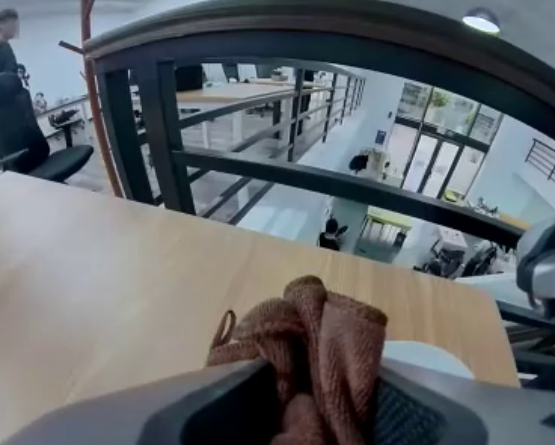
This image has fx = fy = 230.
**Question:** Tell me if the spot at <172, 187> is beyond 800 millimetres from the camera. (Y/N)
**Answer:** N

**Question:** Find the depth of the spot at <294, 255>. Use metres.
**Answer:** Approximately 0.256 metres.

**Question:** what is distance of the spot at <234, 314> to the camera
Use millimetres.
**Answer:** That's 188 millimetres.

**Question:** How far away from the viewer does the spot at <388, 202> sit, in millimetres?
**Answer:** 338 millimetres.

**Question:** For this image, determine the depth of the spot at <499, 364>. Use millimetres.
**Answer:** 134 millimetres, roughly.

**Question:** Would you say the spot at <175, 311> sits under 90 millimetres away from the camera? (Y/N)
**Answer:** N

